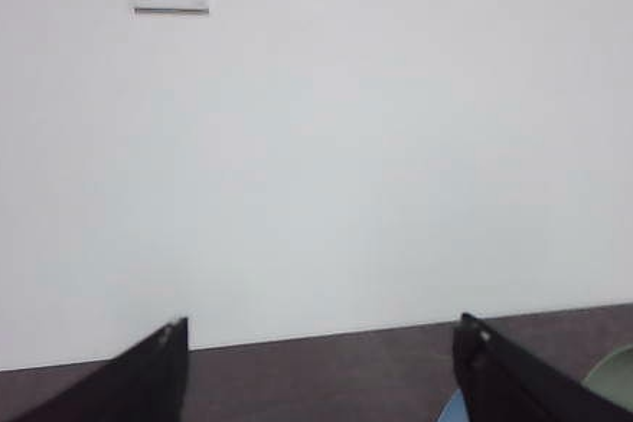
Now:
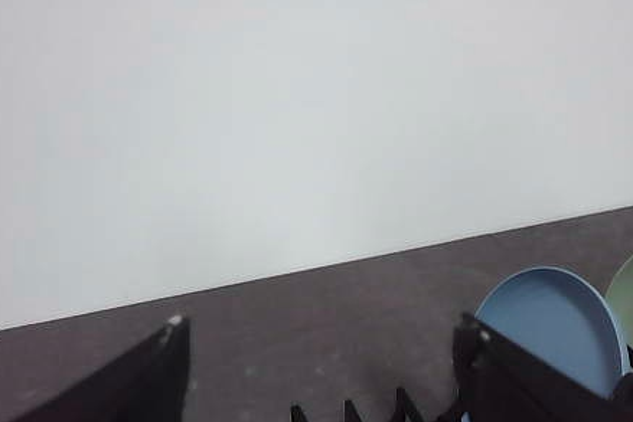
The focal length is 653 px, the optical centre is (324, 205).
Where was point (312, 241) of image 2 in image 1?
[289, 312]
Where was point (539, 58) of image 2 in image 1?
[525, 156]
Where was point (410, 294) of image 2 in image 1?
[382, 376]
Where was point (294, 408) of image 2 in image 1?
out of view
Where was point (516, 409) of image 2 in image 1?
on the gripper
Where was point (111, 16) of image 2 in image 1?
[119, 77]
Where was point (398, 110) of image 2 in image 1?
[386, 191]
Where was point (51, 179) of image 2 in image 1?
[37, 227]
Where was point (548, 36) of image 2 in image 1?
[535, 136]
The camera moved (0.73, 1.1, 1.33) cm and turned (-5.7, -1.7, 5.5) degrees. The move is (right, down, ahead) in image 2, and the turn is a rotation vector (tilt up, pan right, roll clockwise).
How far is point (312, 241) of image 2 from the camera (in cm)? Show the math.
Match in image 1: (289, 312)
Lens distortion: small
Without the rotation = (289, 312) rotated by (5.7, 1.7, -5.5) degrees = (316, 248)
Disparity in y = 248 - 241 = 7 px, too small to triangulate
Depth by eye: about 95.2 cm
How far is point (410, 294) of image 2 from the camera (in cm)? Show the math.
Match in image 1: (382, 376)
Lens distortion: small
Without the rotation = (382, 376) rotated by (5.7, 1.7, -5.5) degrees = (413, 302)
Disparity in y = 302 - 294 = 8 px, too small to triangulate
Depth by eye: about 88.4 cm
